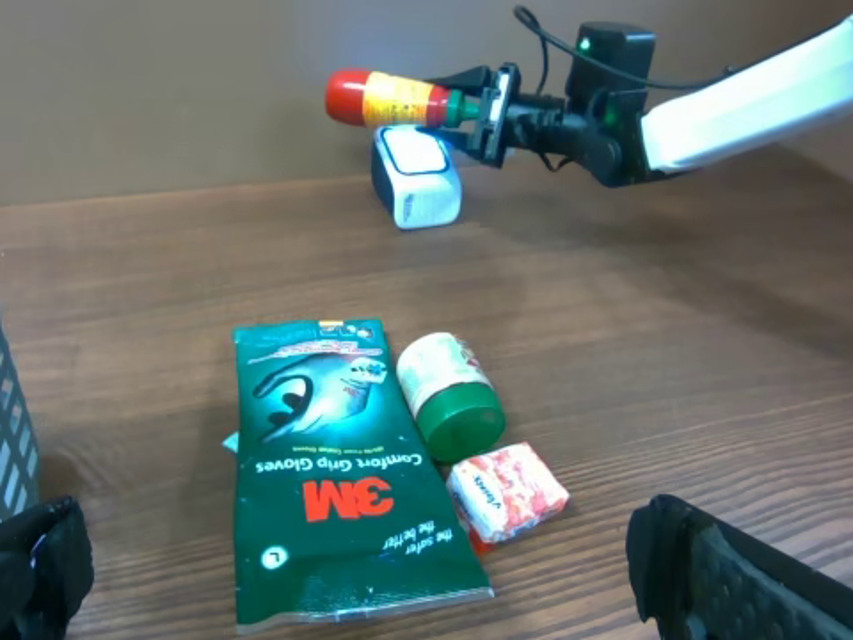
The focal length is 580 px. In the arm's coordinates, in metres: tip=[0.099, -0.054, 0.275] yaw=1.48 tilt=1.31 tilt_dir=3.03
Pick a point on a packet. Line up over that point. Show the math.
Packet: pixel (352, 544)
Spot straight below the gripper: below the image
Gap right in the image ≈ 0.005 m
Gap up in the image ≈ 0.119 m
Image right, in the arm's axes = (cos(yaw), sin(yaw)) = (cos(1.48), sin(1.48)) = (0.091, 0.996)
Image up, in the arm's axes = (-sin(yaw), cos(yaw)) = (-0.996, 0.091)
Move = gap right * image right + gap up * image up = 0.005 * (0.091, 0.996) + 0.119 * (-0.996, 0.091) = (-0.118, 0.016) m
Target = tip + move = (0.099, -0.054) + (-0.118, 0.016) = (-0.019, -0.038) m
Length of the move = sqrt((-0.118)^2 + 0.016^2) = 0.119 m
Already lined up (within 0.02 m)? 0.119 >= 0.02, so no
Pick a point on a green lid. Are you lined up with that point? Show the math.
Green lid: pixel (462, 415)
Spot straight below the gripper: below the image
Gap right in the image ≈ 0.083 m
Gap up in the image ≈ 0.220 m
Image right, in the arm's axes = (cos(yaw), sin(yaw)) = (cos(1.48), sin(1.48)) = (0.091, 0.996)
Image up, in the arm's axes = (-sin(yaw), cos(yaw)) = (-0.996, 0.091)
Move = gap right * image right + gap up * image up = 0.083 * (0.091, 0.996) + 0.220 * (-0.996, 0.091) = (-0.212, 0.103) m
Target = tip + move = (0.099, -0.054) + (-0.212, 0.103) = (-0.113, 0.049) m
Length of the move = sqrt((-0.212)^2 + 0.103^2) = 0.236 m
Lined up (within 0.02 m)? 0.236 >= 0.02, so no
